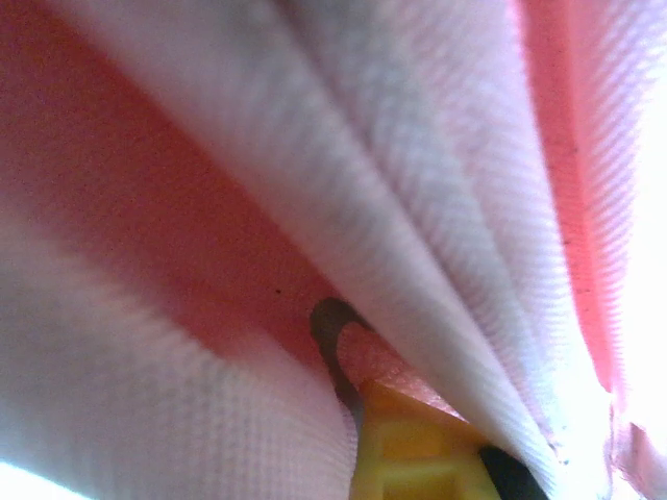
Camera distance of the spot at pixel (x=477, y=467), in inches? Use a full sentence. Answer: In camera coordinates, the spot at pixel (x=477, y=467) has a depth of 2.3 inches.
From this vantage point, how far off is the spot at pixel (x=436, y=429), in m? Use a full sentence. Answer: In camera coordinates, the spot at pixel (x=436, y=429) has a depth of 0.069 meters.
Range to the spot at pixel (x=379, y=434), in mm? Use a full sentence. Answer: The spot at pixel (x=379, y=434) has a depth from the camera of 68 millimeters.
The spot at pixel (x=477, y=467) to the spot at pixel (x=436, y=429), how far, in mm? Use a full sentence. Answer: The distance of the spot at pixel (x=477, y=467) from the spot at pixel (x=436, y=429) is about 11 millimeters.
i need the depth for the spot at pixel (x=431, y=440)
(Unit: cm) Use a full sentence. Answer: Relative to the camera, the spot at pixel (x=431, y=440) sits at a depth of 6.8 centimeters.
